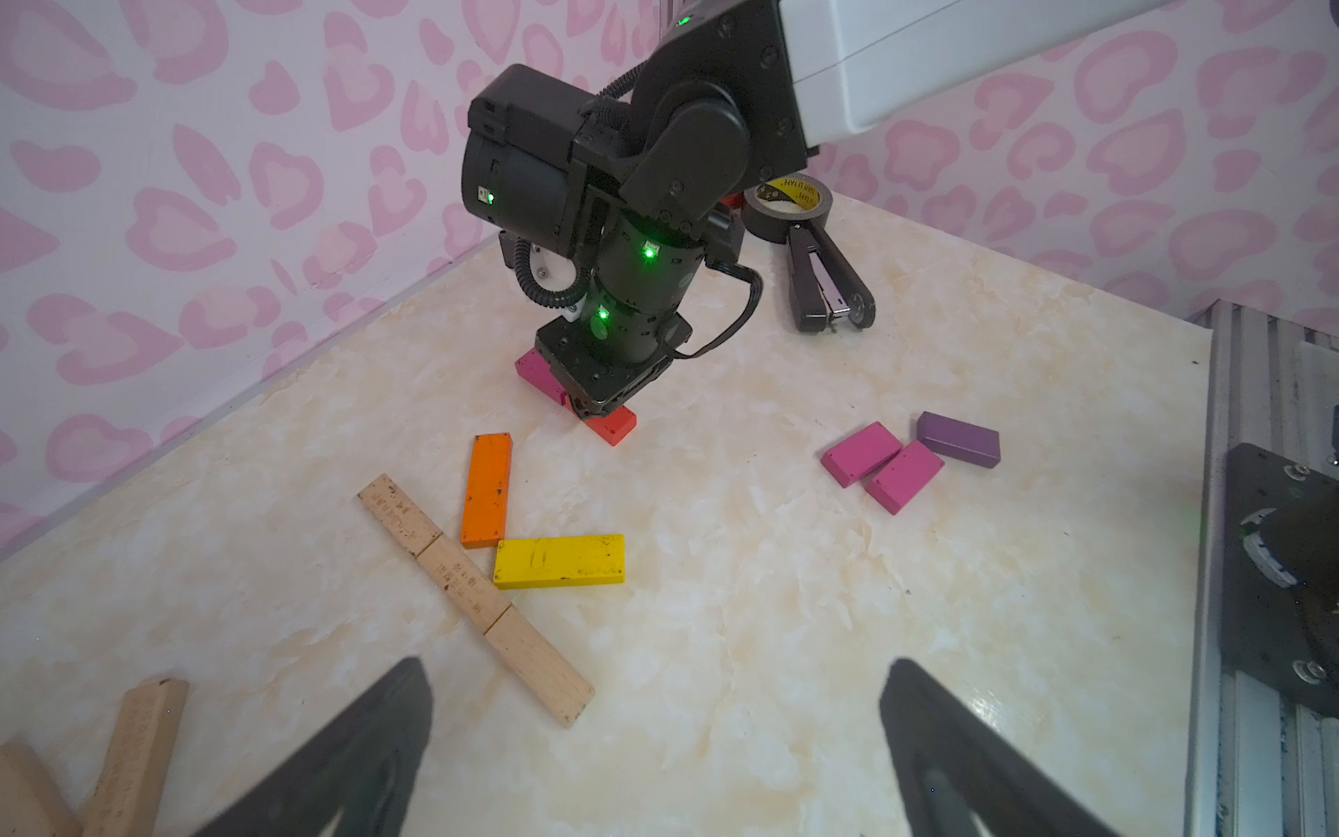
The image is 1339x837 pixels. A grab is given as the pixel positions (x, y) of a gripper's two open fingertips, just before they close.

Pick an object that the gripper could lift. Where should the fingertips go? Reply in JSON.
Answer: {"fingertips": [[439, 614], [527, 525]]}

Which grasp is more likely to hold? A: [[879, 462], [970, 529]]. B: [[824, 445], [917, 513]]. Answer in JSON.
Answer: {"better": "B", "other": "finger_hits_object"}

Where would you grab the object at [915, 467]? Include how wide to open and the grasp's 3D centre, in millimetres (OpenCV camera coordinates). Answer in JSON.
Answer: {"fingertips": [[831, 435], [932, 502]], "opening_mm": 89, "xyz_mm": [185, 40, 385]}

